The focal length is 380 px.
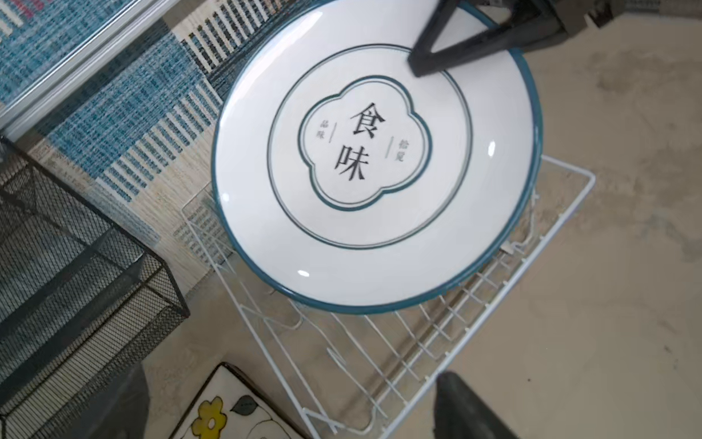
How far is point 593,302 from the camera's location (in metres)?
0.45

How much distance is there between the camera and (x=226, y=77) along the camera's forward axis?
0.56 m

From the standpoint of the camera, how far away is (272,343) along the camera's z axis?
0.55 metres

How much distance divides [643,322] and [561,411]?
0.11 meters

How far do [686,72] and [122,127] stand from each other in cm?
75.6

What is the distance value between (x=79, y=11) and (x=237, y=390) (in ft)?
1.57

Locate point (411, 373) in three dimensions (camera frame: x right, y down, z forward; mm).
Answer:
(62, 158, 465)

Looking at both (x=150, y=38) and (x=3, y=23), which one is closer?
(x=3, y=23)

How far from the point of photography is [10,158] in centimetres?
38.0

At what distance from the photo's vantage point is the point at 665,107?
53.9 centimetres

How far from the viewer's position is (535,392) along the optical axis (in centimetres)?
42.1

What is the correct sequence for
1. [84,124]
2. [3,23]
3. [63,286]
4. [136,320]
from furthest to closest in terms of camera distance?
[136,320] > [63,286] > [84,124] > [3,23]

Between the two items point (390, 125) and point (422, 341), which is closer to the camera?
point (390, 125)

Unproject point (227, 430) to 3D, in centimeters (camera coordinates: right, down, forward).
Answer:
(-15.0, 23.2, 46.5)

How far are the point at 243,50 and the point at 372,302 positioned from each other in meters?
0.48

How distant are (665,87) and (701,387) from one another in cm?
35.5

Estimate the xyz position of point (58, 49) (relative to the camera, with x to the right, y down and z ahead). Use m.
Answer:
(-0.356, -0.193, 0.400)

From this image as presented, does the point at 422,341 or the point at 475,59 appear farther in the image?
the point at 422,341

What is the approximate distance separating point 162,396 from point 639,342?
0.58 metres

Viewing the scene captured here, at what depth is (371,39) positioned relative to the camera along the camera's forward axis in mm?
253

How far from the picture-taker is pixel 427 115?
240mm

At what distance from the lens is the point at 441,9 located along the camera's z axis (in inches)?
8.99

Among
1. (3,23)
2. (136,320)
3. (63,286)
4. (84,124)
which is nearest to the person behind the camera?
(3,23)
